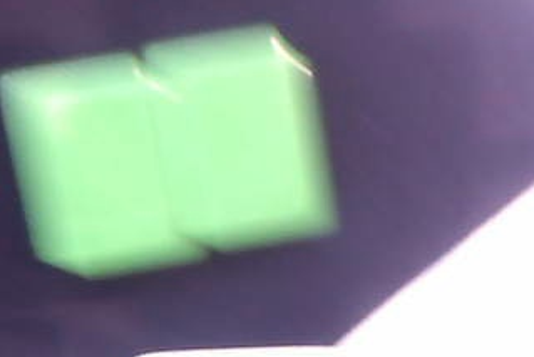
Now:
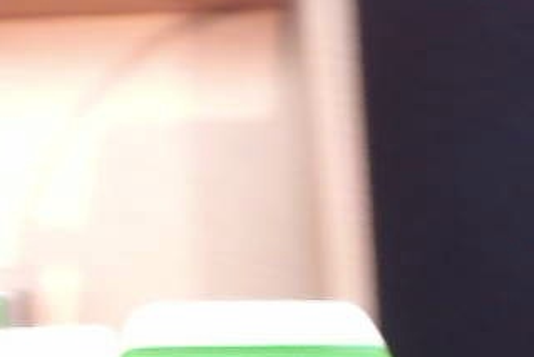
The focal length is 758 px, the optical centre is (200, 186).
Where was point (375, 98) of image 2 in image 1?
out of view
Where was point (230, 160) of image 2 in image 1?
out of view
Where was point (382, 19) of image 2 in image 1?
out of view
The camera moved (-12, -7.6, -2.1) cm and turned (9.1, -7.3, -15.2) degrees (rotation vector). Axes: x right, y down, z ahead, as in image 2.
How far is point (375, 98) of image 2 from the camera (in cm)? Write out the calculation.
Same point in image 1: out of view, so can't triangulate
Depth ≈ 23.1 cm
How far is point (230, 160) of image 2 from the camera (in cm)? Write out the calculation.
Same point in image 1: out of view, so can't triangulate
Depth ≈ 23.0 cm
